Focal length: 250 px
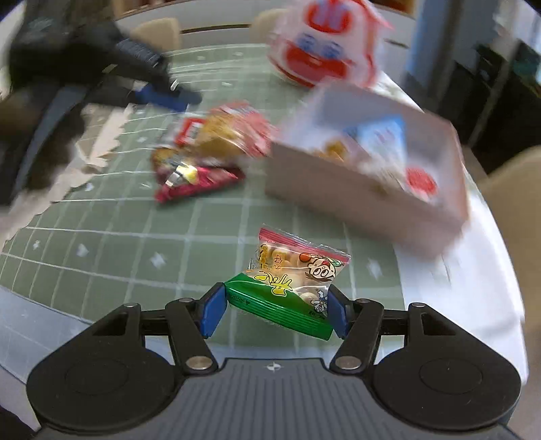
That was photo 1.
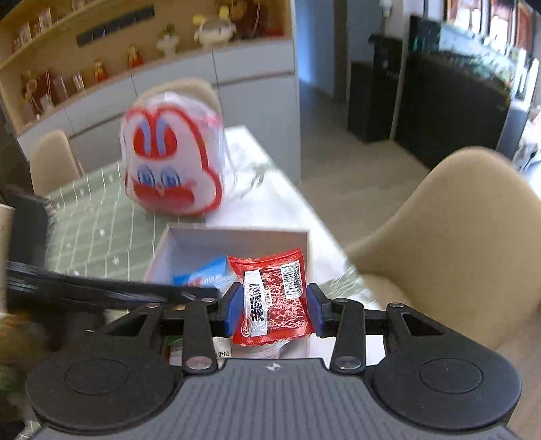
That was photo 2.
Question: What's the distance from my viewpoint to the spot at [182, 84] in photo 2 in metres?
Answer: 0.82 meters

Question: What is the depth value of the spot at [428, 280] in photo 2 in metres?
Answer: 0.52 meters

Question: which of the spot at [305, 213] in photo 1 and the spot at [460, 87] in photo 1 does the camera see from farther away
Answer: the spot at [460, 87] in photo 1

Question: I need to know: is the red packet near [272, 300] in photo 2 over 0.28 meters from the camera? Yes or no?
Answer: no

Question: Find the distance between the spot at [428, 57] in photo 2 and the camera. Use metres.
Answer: 1.30 meters

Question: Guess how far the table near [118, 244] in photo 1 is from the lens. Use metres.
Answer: 0.23 meters

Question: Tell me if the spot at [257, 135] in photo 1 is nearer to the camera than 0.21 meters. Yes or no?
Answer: no

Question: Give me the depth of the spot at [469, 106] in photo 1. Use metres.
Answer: 1.49 meters

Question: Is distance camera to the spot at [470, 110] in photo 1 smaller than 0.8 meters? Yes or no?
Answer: no

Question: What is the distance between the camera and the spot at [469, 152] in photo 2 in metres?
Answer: 0.41 meters

